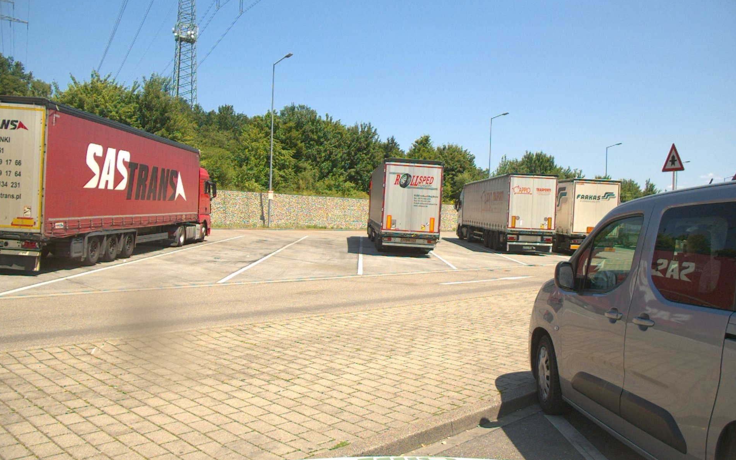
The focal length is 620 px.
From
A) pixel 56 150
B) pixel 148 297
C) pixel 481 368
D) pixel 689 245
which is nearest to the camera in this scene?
pixel 689 245

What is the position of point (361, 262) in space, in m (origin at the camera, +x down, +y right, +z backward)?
(1.14, -0.24, -22.90)

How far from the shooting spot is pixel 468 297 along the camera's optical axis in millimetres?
11613

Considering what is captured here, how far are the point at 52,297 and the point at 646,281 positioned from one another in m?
11.6

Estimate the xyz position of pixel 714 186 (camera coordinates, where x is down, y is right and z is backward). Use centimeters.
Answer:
(-22, 186, -333)

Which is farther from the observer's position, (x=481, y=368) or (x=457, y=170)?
(x=457, y=170)

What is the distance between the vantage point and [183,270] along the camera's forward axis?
58.3 feet

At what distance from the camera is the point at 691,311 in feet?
10.4

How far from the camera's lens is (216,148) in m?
49.3

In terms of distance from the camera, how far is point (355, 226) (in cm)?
5526

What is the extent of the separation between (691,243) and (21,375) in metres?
5.36

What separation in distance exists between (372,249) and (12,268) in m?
17.8

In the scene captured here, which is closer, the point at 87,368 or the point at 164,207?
the point at 87,368

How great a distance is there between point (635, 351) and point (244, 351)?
165 inches

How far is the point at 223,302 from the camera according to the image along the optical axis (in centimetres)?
1166

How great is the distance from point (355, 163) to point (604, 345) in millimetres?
57083

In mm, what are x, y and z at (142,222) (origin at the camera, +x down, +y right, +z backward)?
(-260, -7651, -21198)

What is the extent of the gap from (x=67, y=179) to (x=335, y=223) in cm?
3812

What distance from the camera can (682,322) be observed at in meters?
3.25

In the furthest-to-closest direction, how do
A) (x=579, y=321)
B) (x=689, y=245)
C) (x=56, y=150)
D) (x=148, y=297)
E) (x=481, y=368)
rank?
1. (x=56, y=150)
2. (x=148, y=297)
3. (x=481, y=368)
4. (x=579, y=321)
5. (x=689, y=245)

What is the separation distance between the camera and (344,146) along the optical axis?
59.3m

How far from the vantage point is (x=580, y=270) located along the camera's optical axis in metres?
4.76

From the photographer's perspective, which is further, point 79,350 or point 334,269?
point 334,269
